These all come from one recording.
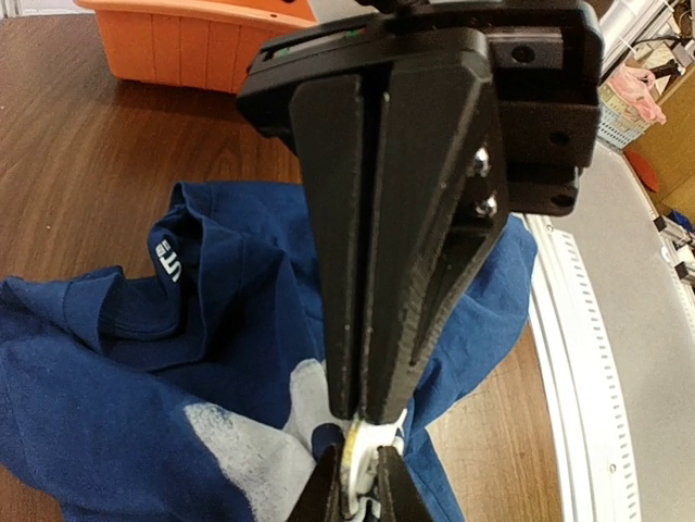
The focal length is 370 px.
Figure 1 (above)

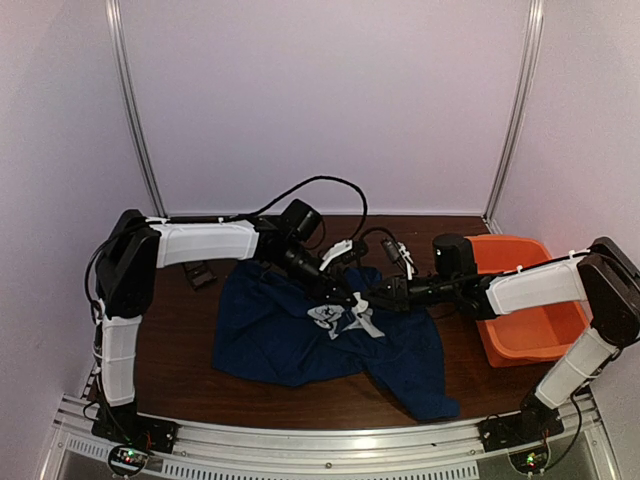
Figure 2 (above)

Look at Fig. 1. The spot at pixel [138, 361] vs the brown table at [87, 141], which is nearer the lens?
the spot at pixel [138, 361]

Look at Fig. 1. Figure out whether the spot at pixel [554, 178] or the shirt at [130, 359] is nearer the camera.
the spot at pixel [554, 178]

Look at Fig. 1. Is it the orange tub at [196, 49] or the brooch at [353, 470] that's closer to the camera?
the brooch

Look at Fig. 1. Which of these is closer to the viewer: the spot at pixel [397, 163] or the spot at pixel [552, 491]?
the spot at pixel [397, 163]

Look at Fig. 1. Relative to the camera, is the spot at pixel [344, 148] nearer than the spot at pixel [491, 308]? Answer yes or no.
yes

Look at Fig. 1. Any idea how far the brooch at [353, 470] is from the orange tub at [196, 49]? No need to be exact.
32 cm

